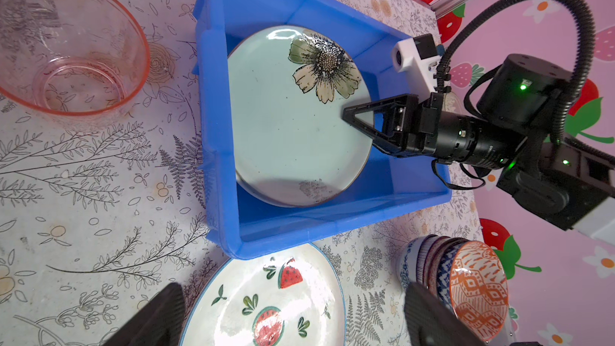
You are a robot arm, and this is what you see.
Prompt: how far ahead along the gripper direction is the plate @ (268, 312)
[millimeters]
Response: 118 mm.

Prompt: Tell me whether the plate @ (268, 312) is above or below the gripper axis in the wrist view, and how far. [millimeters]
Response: 191 mm down.

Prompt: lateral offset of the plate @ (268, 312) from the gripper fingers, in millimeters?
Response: 30 mm to the left.

